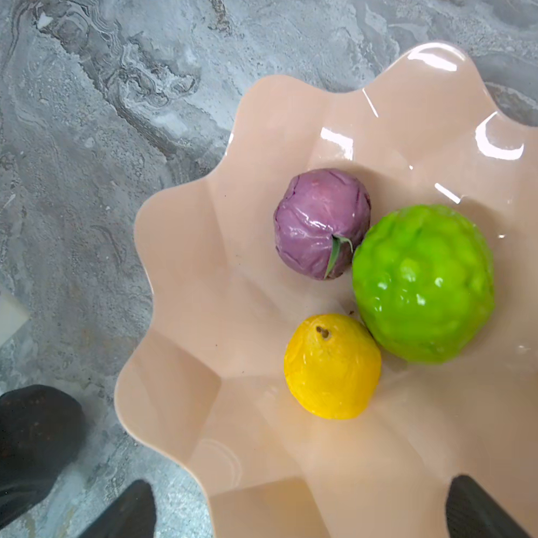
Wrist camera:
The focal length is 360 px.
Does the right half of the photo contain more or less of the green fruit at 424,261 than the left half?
More
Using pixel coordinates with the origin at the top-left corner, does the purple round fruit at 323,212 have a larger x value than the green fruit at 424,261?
No
